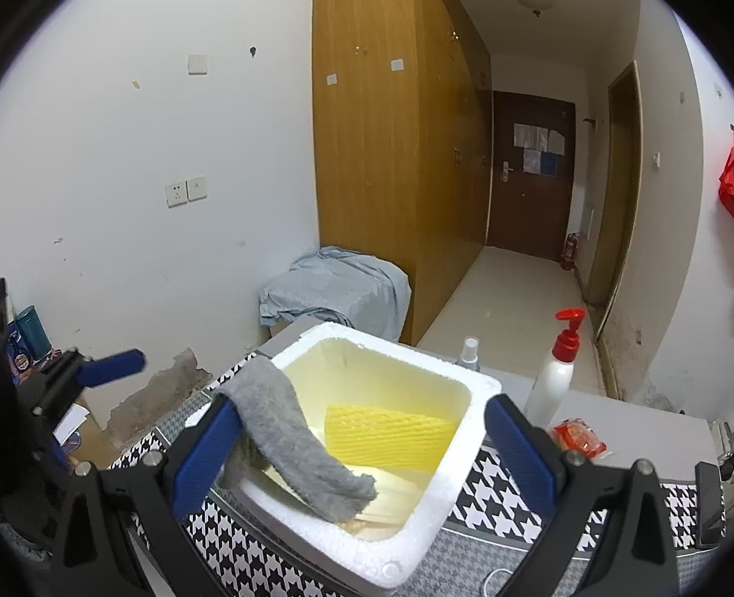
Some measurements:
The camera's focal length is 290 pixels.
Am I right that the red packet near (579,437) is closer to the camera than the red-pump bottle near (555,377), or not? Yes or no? no
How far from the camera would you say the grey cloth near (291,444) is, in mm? Roughly 109 millimeters from the viewpoint.
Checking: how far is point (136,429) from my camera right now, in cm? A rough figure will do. Depth: 81 centimeters.
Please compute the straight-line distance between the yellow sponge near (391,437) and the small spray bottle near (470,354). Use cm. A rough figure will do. About 14 centimeters.
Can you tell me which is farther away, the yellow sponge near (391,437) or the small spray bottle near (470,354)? The small spray bottle.
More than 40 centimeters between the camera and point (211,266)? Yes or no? yes
